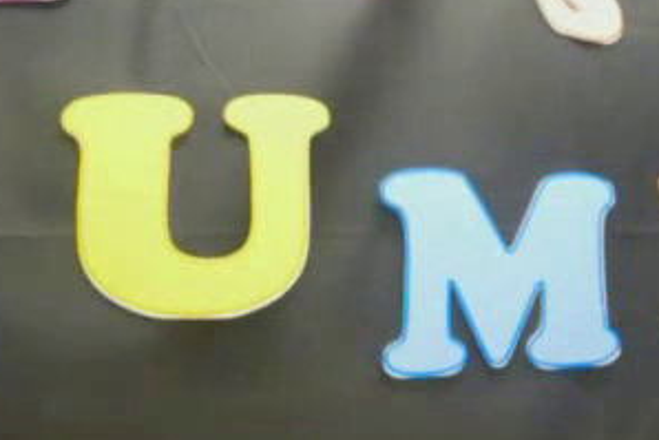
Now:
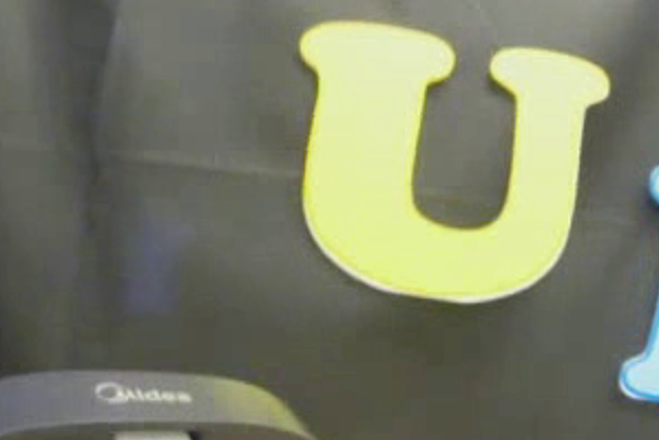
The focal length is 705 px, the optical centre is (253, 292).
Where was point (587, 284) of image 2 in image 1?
[339, 286]
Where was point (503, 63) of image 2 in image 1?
[235, 110]
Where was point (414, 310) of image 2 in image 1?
[191, 331]
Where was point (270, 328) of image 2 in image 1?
[76, 363]
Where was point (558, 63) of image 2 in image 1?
[283, 102]
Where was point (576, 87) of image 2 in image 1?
[300, 121]
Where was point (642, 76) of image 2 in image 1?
[366, 100]
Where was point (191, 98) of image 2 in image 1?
out of view
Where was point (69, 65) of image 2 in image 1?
out of view
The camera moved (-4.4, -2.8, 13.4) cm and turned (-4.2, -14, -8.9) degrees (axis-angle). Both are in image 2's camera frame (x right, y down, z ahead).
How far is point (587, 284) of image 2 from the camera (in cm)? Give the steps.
In image 1: (339, 286)
Lens distortion: too large to triangulate
Estimated depth ~ 72.9 cm
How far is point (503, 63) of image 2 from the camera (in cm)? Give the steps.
In image 1: (235, 110)
Lens distortion: too large to triangulate
Estimated depth ~ 72.1 cm
